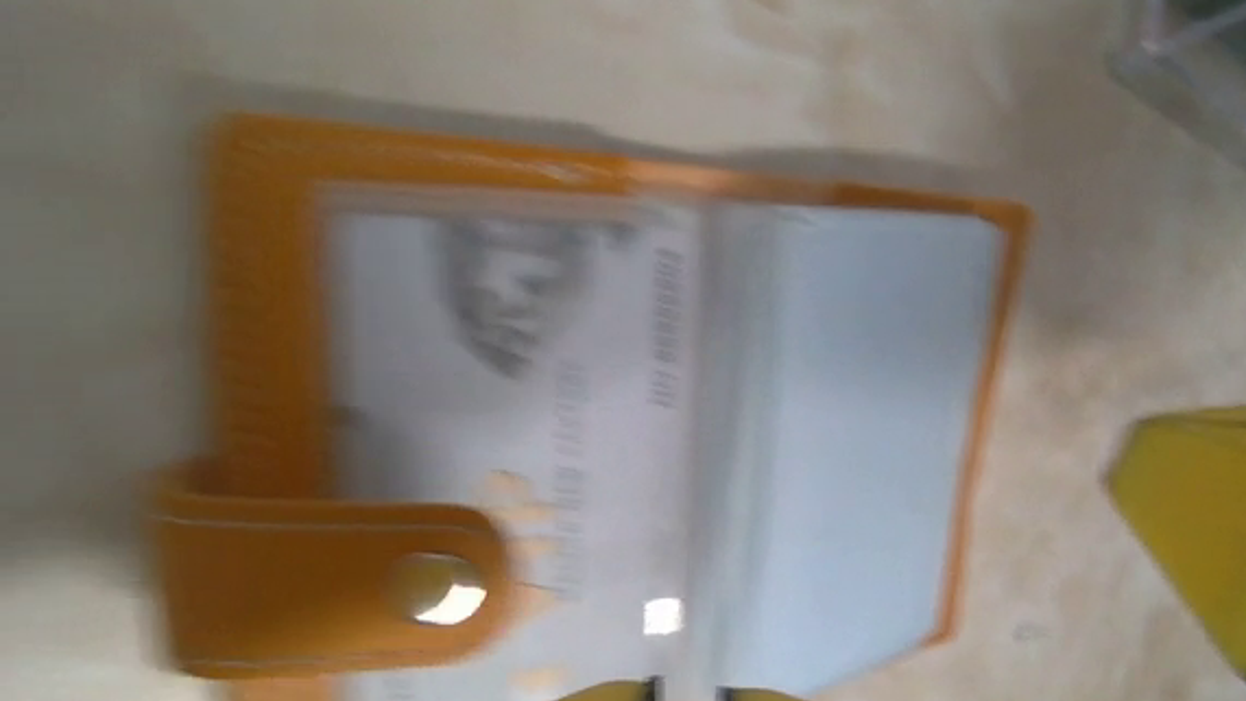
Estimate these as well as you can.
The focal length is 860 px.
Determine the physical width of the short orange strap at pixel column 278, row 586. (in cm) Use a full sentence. Measured across, the short orange strap at pixel column 278, row 586 comes to 2.1 centimeters.
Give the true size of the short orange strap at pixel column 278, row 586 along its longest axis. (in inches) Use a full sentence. The span of the short orange strap at pixel column 278, row 586 along its longest direction is 1.6 inches.
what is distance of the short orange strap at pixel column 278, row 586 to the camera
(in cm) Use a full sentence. The distance between the lens and the short orange strap at pixel column 278, row 586 is 10.1 centimeters.
